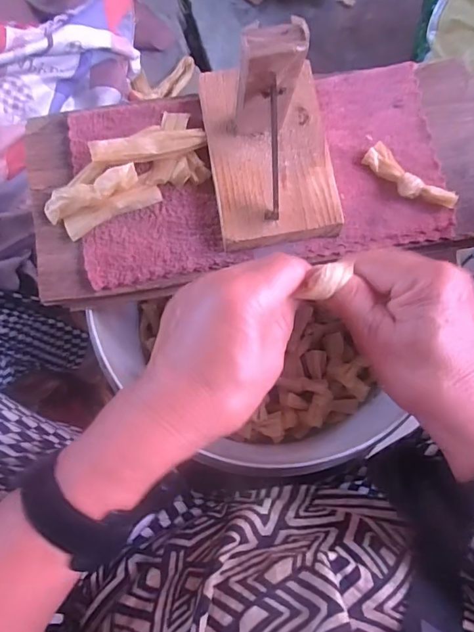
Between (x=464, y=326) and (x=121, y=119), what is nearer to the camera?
(x=464, y=326)

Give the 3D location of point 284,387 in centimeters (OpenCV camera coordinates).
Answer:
(4.8, 7.2, 47.5)

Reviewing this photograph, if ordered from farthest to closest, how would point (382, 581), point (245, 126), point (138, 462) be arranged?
point (245, 126)
point (382, 581)
point (138, 462)

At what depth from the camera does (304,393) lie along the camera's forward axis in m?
0.469

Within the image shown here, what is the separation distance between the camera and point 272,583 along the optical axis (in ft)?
0.829

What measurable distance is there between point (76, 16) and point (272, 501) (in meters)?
0.556

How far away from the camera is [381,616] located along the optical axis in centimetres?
24.5

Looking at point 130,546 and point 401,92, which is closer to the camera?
point 130,546

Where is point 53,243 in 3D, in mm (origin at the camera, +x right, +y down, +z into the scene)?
(-142, -56, 366)

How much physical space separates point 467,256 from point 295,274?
17.06 inches

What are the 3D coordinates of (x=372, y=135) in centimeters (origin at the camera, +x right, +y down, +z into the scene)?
(10.9, -14.6, 38.1)

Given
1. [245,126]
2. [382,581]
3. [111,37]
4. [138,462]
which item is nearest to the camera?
[138,462]

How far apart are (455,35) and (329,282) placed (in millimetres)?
532

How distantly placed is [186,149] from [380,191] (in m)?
0.156

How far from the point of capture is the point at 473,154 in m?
0.387

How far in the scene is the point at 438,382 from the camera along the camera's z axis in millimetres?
241

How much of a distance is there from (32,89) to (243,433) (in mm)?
429

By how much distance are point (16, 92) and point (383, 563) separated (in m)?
0.540

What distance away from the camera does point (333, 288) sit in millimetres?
263

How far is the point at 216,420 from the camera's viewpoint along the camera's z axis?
0.237 m

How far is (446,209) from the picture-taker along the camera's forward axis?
0.365m

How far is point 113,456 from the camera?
9.19 inches
